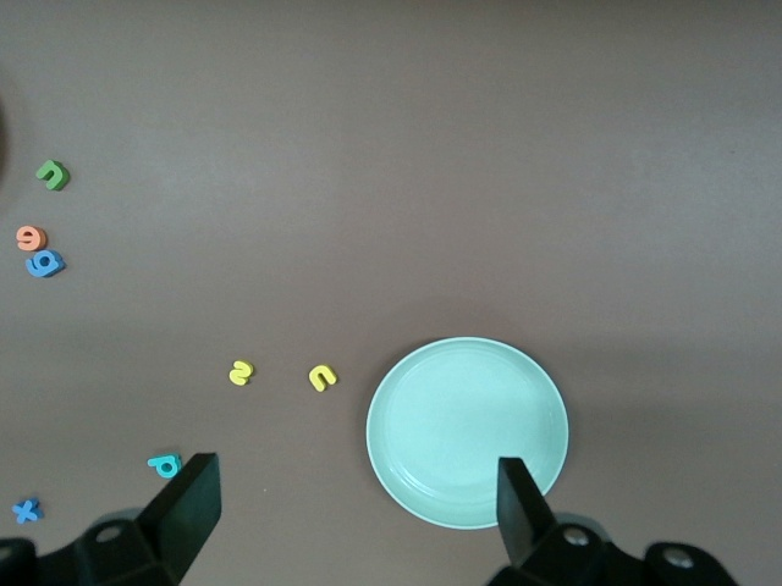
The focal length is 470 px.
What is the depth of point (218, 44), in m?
0.46
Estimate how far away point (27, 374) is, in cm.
51.2
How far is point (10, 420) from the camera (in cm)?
52.0
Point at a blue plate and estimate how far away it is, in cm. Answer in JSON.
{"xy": [462, 403], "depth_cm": 48.0}
